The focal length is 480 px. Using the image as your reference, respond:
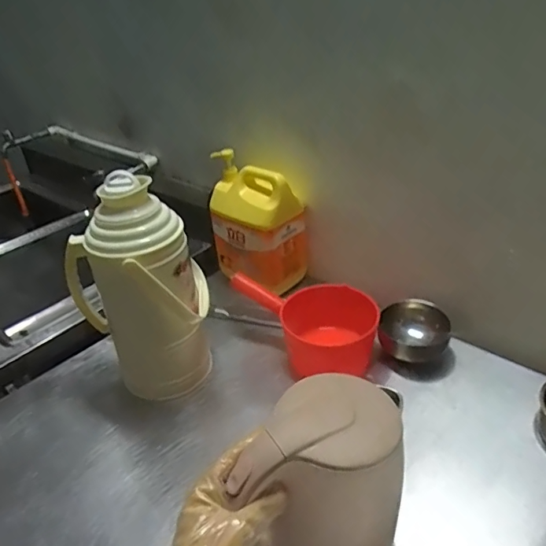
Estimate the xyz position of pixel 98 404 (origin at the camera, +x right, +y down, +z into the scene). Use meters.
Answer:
(-0.314, 0.237, 0.856)

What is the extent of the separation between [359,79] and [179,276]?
580mm

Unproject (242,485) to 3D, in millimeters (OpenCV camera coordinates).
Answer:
(-29, 202, 453)

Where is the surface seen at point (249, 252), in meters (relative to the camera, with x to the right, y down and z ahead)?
(-0.054, -0.045, 1.060)

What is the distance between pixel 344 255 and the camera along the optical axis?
4.232 ft

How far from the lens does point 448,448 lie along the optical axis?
714mm

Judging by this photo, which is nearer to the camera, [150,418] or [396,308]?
[150,418]

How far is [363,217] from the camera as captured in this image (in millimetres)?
1238

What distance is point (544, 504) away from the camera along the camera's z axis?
2.103 ft

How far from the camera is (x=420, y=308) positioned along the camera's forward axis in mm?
874

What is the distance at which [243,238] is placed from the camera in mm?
1038

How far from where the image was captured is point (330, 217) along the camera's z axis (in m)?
1.248

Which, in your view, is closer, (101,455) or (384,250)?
(101,455)

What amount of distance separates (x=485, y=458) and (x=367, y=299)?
1.101 ft

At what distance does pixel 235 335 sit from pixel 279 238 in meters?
0.225

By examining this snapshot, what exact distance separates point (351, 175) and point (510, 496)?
759 mm

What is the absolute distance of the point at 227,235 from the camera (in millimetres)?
1055

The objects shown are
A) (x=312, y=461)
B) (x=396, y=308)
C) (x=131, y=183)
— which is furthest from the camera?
(x=396, y=308)

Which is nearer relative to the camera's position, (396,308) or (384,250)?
(396,308)

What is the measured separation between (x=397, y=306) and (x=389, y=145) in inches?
16.92

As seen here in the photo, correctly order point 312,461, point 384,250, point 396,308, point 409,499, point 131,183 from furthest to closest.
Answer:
point 384,250 → point 396,308 → point 131,183 → point 409,499 → point 312,461

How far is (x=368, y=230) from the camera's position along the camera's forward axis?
1.245m

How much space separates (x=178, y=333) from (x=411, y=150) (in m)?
0.675
